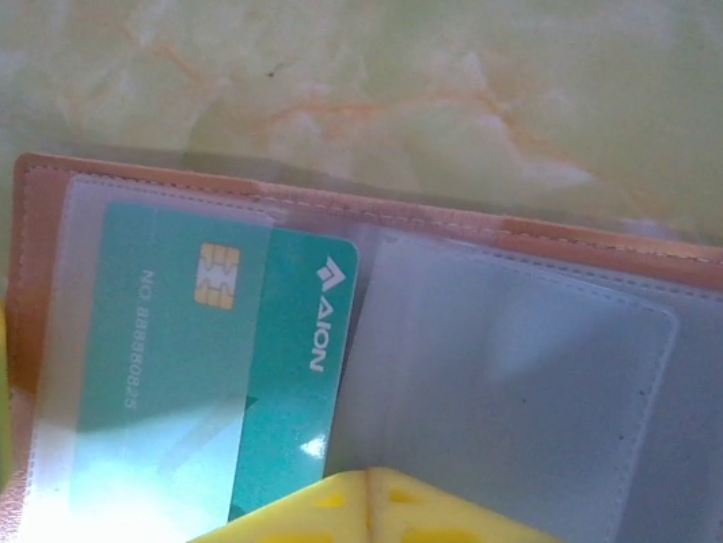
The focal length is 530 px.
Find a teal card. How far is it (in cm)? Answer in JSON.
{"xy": [285, 383], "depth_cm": 9.6}
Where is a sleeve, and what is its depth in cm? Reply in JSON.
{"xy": [122, 369], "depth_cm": 10.6}
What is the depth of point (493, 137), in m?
0.093
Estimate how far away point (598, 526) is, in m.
0.090
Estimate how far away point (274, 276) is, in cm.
9.4
